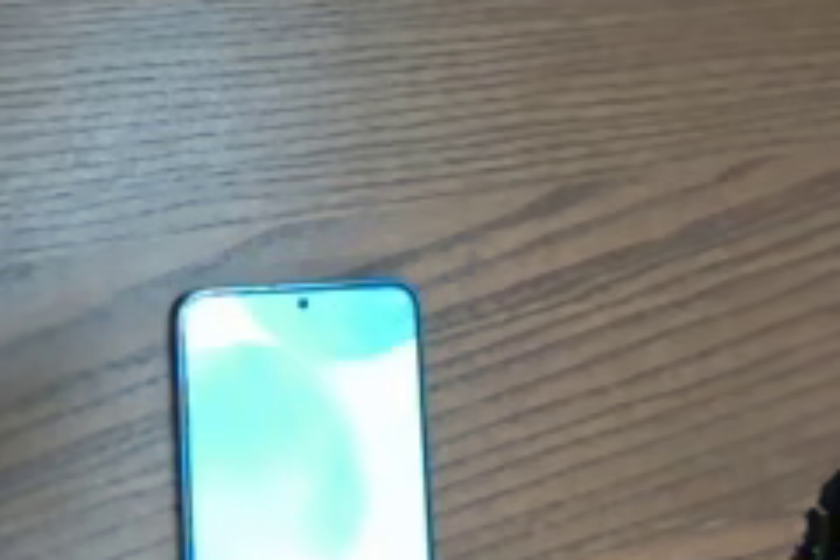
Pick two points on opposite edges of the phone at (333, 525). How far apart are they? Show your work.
Physical size ~ 7.4 cm
Edges: (182, 532), (427, 522)
Size in pixels = sqrt((427 - 182)**2 + (532 - 522)**2) = 245 px
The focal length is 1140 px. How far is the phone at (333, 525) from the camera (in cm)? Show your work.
Distance = focal length * physical size / size in pixels = 1140 * 7.4 / 245 = 34.4 cm
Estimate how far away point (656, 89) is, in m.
0.39
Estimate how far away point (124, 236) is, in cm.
33.3
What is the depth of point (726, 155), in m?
0.40
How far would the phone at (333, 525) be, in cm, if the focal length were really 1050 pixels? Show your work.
Distance = focal length * physical size / size in pixels = 1050 * 7.4 / 245 = 31.7 cm
